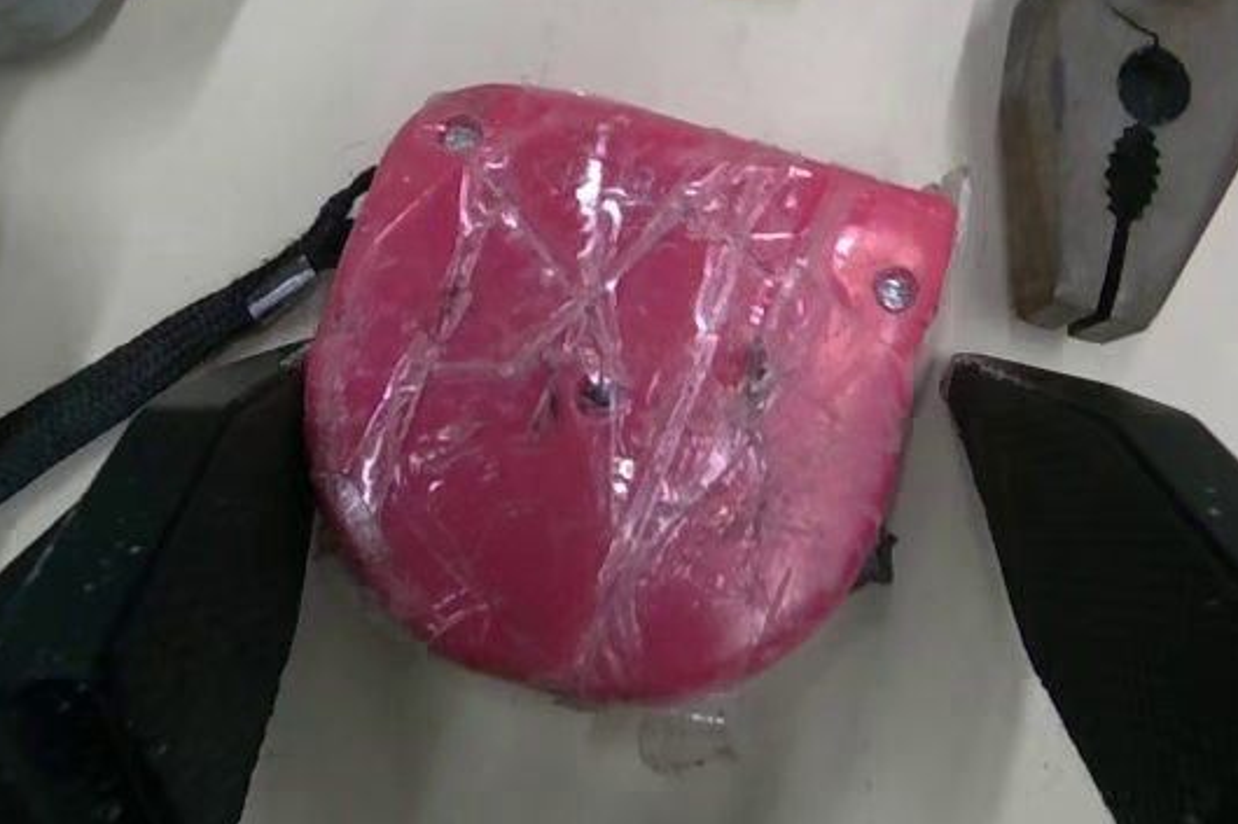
Along the camera's viewing axis, the pink tape measure near (x=613, y=423) is 0.08 m out.
From the image, the width of the pink tape measure near (x=613, y=423) is estimated at 0.06 m.
